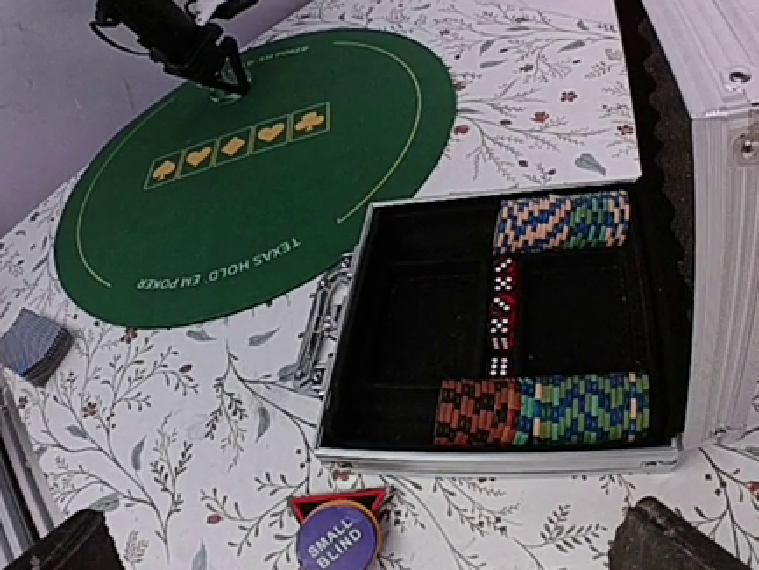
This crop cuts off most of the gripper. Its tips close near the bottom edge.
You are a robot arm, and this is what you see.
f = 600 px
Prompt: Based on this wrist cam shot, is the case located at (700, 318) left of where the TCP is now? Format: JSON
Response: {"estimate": false}

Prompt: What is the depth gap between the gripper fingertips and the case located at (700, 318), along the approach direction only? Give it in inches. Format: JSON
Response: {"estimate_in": 3.5}

